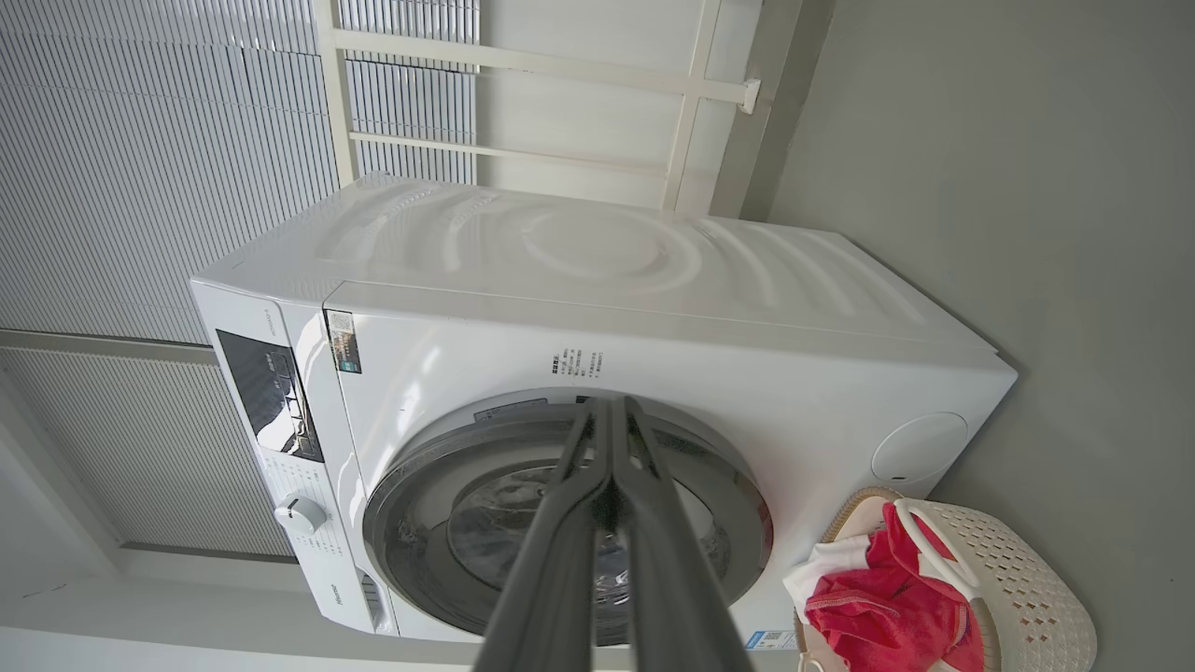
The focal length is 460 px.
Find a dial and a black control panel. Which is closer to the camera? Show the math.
Dial: at (300, 512), depth ≈ 53.0 cm
Black control panel: at (271, 391), depth ≈ 44.6 cm
Compare the depths: 44.6 < 53.0
Closer: black control panel
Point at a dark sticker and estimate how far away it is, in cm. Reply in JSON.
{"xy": [344, 342], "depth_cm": 41.2}
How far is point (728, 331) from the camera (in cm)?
43.3
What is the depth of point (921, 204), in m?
0.63
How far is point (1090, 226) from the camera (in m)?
0.41
